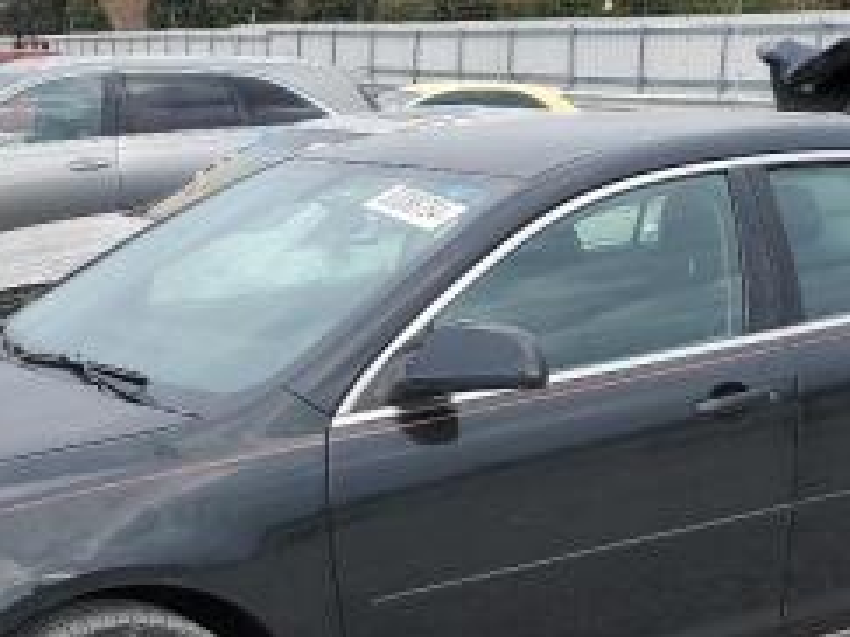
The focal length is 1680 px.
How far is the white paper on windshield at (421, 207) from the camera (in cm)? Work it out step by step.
Edge pixels: (362, 207), (468, 207)
Real span ≈ 24.7 cm
Apparent span = 468 − 362 = 106 px
Distance from the camera = focal length × real span / apparent span = 1680 × 24.7 / 106 = 391.5 cm
